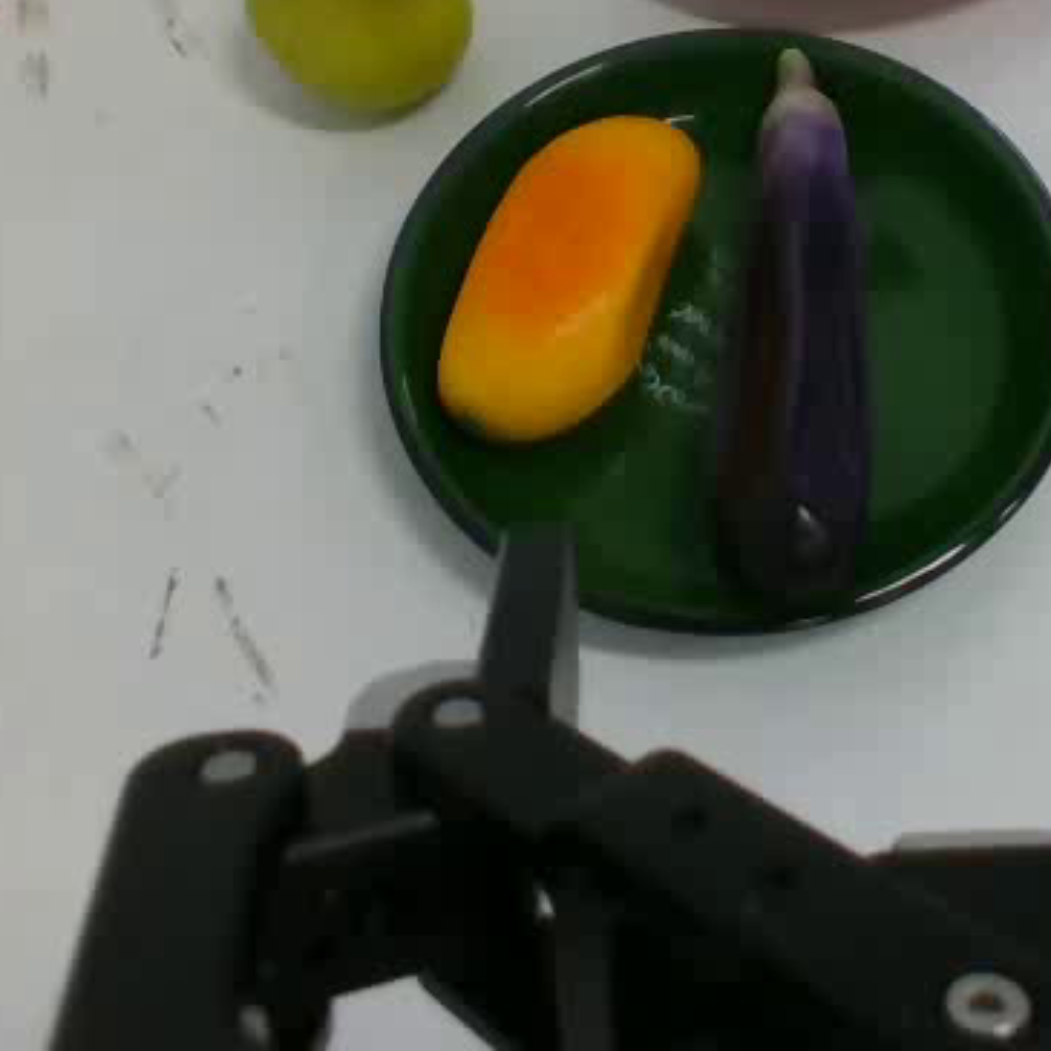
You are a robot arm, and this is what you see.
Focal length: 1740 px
Width of the mango please.
[A] 88 millimetres
[B] 39 millimetres
[C] 59 millimetres
C
Can you estimate how wide the purple eggplant actually is?
[A] 8 millimetres
[B] 24 millimetres
[C] 40 millimetres
[D] 14 millimetres
C
Between the green plate seen at (977, 289) and the mango seen at (577, 272), how far is it?
[A] 282 millimetres
[B] 136 millimetres
B
